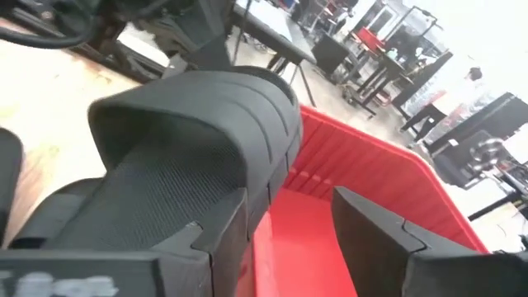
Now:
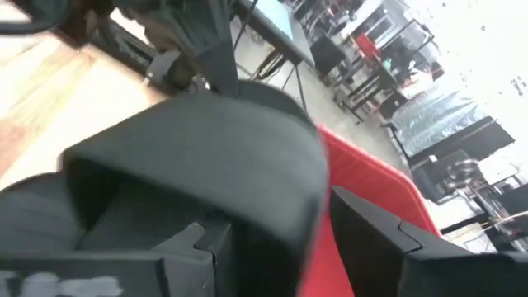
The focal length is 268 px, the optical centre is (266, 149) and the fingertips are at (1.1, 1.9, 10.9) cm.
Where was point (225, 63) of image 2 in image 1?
[219, 53]
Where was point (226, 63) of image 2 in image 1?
[220, 54]
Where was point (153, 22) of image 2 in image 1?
[158, 29]
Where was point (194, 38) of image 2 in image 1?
[192, 37]
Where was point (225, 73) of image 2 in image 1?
[220, 61]
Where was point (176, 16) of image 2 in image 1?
[176, 20]
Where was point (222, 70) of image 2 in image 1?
[218, 60]
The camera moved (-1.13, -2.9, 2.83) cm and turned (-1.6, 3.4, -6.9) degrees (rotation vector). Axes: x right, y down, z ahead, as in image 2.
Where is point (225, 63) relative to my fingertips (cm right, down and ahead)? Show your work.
Same point in image 1: (219, 53)
Lens distortion: small
With the camera's turn undone = (219, 53) rotated by (1.6, -3.4, 6.9) degrees = (215, 37)
Parallax in y = 37 − 63 = -26 px
Pixels from centre = 37 − 149 = -112 px
Depth = (focal length × move down − pixels from centre × move ahead) / parallax = (268 × (-2.9) − (-112) × 2.83) / (-26) = (-777.2 − (-316.96)) / (-26) = -460.24 / (-26) = 17.7 cm
Right of the camera = (x − centre x) × depth / focal length = (225 − 266) × 17.7 / 268 = -2.7 cm
Down from the camera = (y − centre y) × depth / focal length = (63 − 149) × 17.7 / 268 = -5.7 cm
From the fingertips = (right, down, depth) − fingertips = (-2.7, -5.7, 17.7) − (1.1, 1.9, 10.9) = (-3.8, -7.6, 6.8) cm
Between the fingers? no
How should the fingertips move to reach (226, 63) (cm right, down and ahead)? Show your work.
Same point in image 1: (220, 54)
Lens distortion: small
With the camera's turn undone = (220, 54) rotated by (1.6, -3.4, 6.9) degrees = (215, 38)
Parallax in y = 38 − 63 = -25 px
Pixels from centre = 38 − 149 = -111 px
Depth = (focal length × move down − pixels from centre × move ahead) / parallax = (268 × (-2.9) − (-111) × 2.83) / (-25) = (-777.2 − (-314.13)) / (-25) = -463.07 / (-25) = 18.5 cm
Right of the camera = (x − centre x) × depth / focal length = (226 − 266) × 18.5 / 268 = -2.8 cm
Down from the camera = (y − centre y) × depth / focal length = (63 − 149) × 18.5 / 268 = -5.9 cm
From the fingertips = (right, down, depth) − fingertips = (-2.8, -5.9, 18.5) − (1.1, 1.9, 10.9) = (-3.9, -7.8, 7.6) cm
Between the fingers? no
